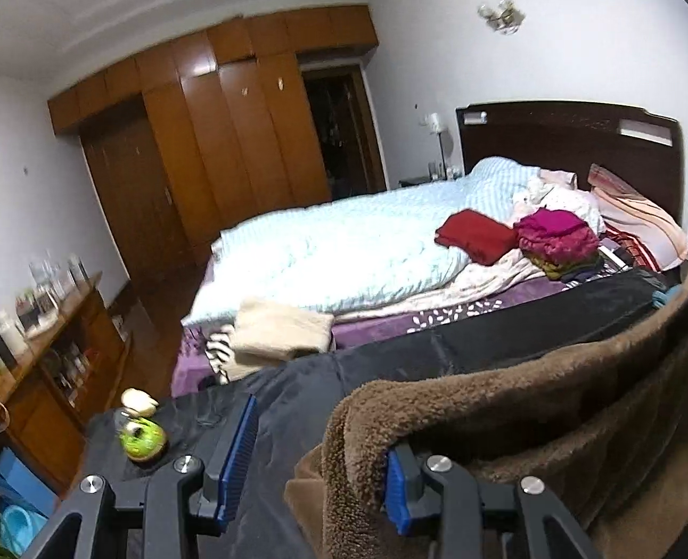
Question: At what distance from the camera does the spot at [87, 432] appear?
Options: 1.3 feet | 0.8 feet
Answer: 1.3 feet

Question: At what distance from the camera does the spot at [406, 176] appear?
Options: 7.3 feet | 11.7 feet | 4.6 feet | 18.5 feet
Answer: 11.7 feet

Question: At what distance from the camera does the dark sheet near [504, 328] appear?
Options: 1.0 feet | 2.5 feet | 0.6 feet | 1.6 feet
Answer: 1.6 feet

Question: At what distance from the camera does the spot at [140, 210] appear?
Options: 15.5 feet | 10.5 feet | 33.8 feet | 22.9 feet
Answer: 10.5 feet

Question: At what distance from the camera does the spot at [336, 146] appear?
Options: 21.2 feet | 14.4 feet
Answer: 14.4 feet

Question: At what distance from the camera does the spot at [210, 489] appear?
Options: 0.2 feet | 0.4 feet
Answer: 0.2 feet

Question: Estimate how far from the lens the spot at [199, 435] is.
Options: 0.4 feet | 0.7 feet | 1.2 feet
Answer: 1.2 feet

